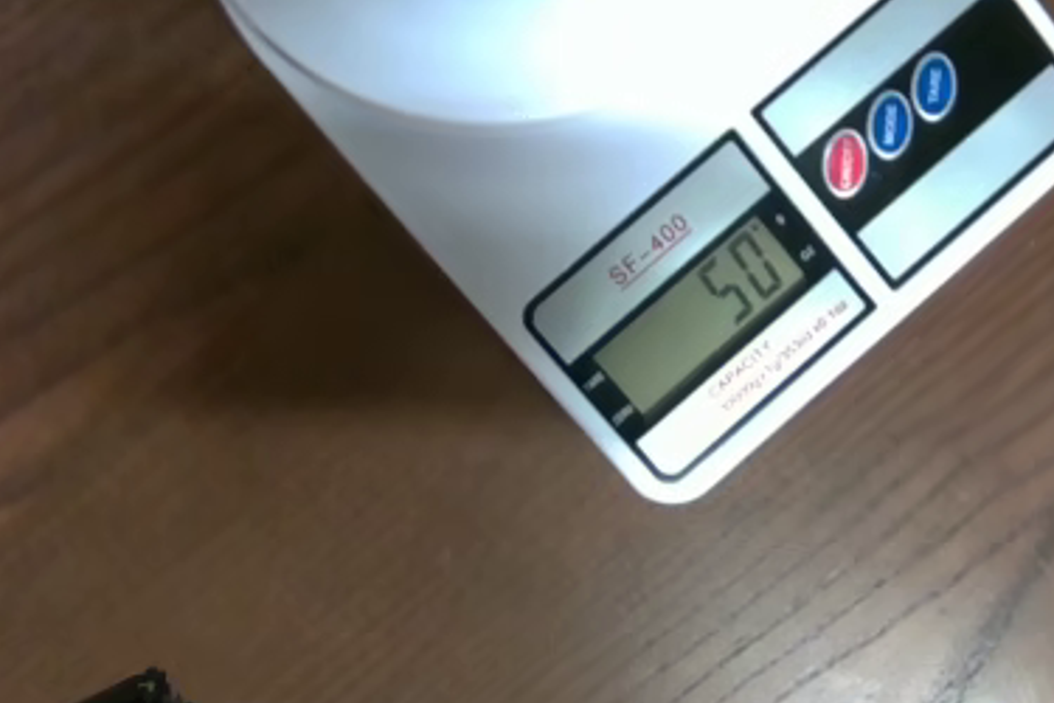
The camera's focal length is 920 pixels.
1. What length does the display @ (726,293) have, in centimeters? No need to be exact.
5 cm
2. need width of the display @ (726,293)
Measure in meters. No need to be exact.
0.02 m
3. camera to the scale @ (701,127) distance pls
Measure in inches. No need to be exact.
8 in
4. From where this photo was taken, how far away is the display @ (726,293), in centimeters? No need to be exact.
22 cm
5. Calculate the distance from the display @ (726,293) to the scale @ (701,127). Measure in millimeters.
39 mm
